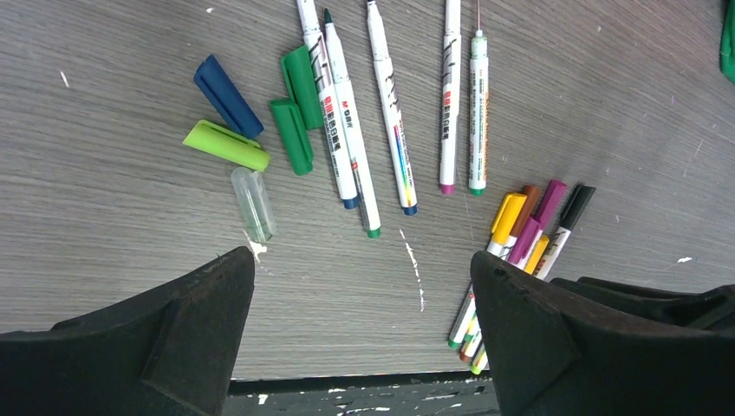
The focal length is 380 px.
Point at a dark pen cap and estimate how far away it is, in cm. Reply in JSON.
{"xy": [582, 192], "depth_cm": 31.3}
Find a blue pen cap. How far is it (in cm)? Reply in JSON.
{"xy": [212, 81], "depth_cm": 17.4}
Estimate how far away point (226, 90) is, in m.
0.18
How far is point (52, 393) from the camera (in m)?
0.06
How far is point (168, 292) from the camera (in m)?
0.10
